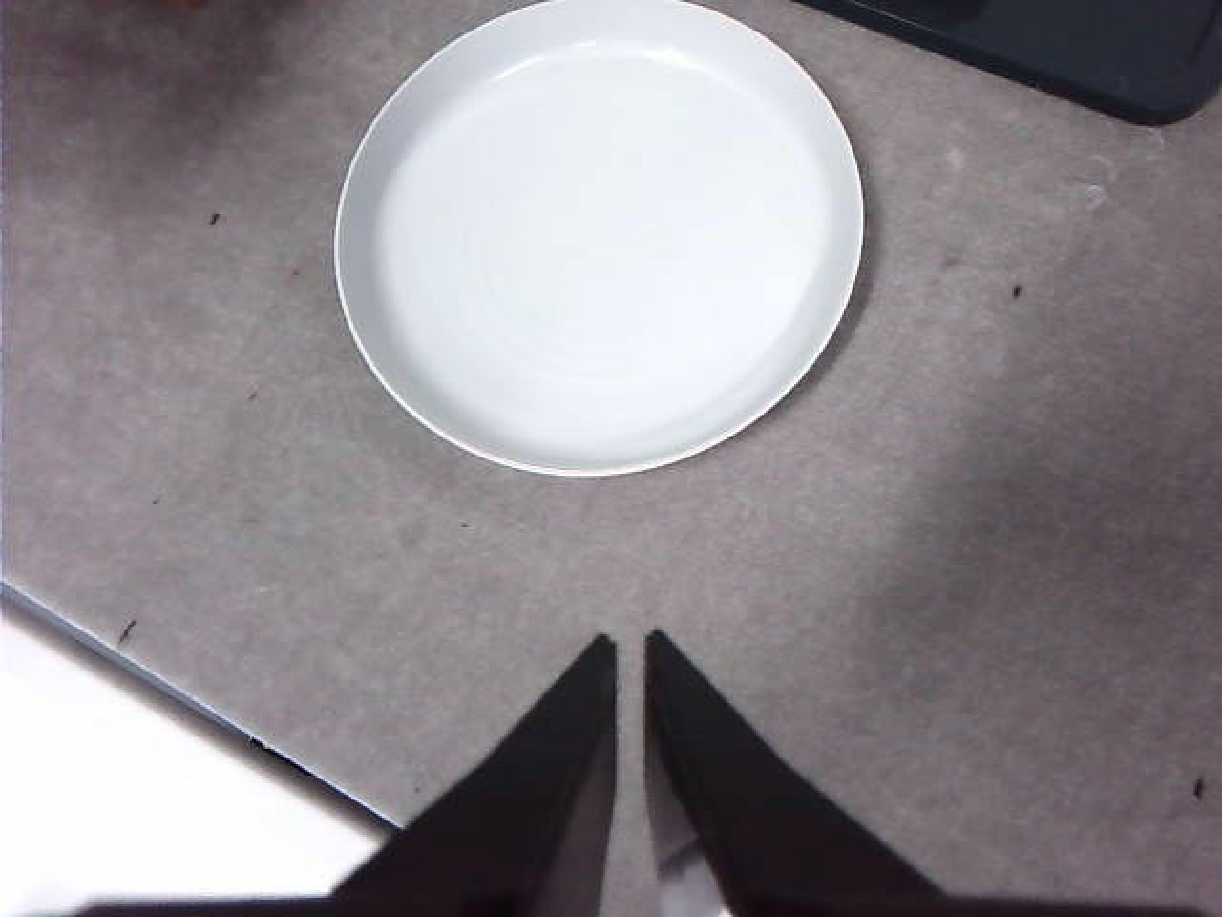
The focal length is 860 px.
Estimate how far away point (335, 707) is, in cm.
28.8
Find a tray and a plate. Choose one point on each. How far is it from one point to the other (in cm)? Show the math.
Tray: at (1070, 48), depth: about 31.6 cm
Plate: at (600, 230), depth: about 32.0 cm
Offset in the image plane: about 18.4 cm
Depth offset = 32.0 - 31.6 = 0.4 cm
Total distance = sqrt(offset in the image plane^2 + depth offset^2) = sqrt(18.4^2 + 0.4^2) = 18.4 cm
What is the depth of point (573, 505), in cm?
29.7
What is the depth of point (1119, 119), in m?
0.31
